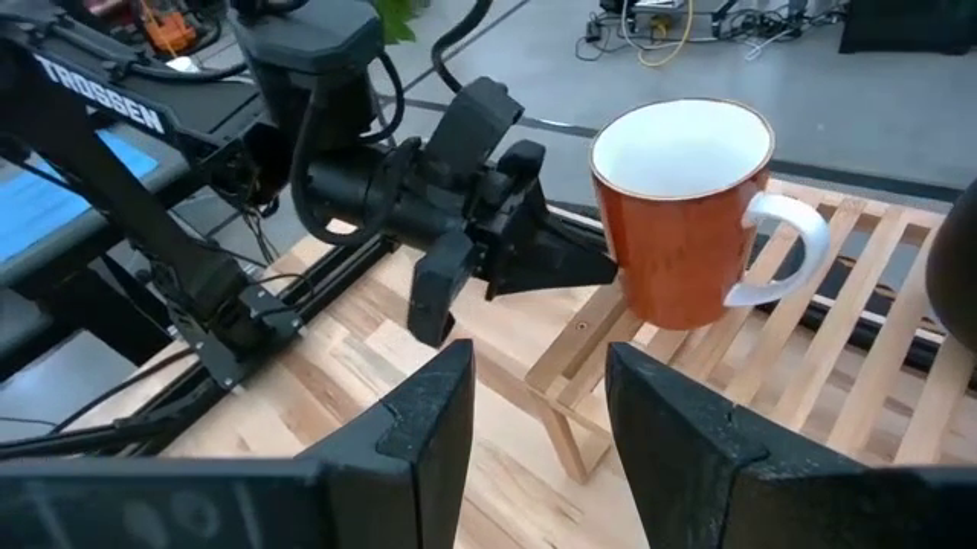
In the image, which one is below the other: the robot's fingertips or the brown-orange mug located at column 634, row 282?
the robot's fingertips

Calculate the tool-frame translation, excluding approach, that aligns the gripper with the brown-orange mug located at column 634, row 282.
right: 3.0 in, down: 2.2 in

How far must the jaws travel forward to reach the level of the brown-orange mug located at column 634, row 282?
7.6 in

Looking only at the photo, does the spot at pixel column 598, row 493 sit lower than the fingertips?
yes

